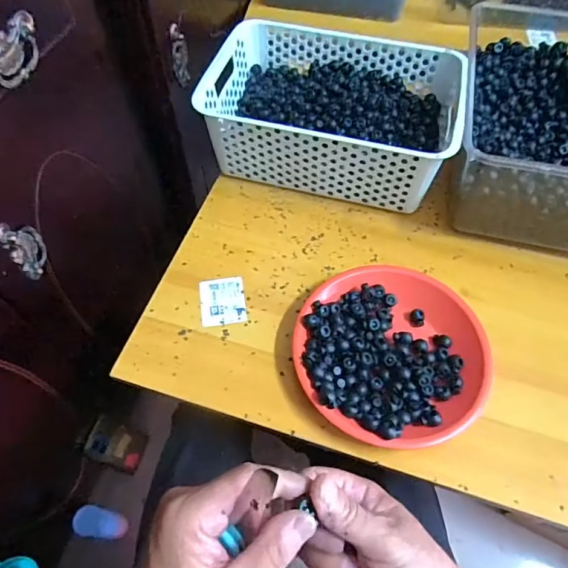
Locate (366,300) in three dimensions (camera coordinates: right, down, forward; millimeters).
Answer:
(91, 18, 501)

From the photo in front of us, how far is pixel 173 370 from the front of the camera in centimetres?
47.7

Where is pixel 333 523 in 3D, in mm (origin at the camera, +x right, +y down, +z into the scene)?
(30, 147, 279)

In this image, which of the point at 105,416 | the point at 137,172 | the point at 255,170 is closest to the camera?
the point at 255,170

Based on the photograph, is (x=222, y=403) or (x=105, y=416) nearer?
(x=222, y=403)

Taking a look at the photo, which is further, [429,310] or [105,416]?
[105,416]

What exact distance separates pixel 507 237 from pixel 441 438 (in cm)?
25.7

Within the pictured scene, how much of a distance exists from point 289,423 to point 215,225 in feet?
0.87

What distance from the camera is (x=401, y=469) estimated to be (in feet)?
1.39

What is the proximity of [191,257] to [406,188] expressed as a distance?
0.27 metres

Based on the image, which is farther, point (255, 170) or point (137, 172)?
point (137, 172)

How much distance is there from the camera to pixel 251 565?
0.25 metres

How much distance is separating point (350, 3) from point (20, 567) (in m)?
1.06

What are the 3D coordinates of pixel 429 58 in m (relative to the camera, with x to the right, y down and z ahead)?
(0.192, -0.298, 0.601)

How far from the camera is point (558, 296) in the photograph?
1.727 feet

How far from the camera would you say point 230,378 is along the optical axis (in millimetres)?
476

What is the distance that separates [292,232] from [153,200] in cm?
30.7

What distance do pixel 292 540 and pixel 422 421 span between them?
0.683 feet

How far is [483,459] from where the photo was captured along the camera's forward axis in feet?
1.41

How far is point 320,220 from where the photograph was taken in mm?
584

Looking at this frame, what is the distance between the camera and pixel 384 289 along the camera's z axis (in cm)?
51.0

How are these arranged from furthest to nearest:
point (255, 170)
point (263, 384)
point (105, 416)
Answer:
point (105, 416)
point (255, 170)
point (263, 384)

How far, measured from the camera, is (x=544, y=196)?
489mm
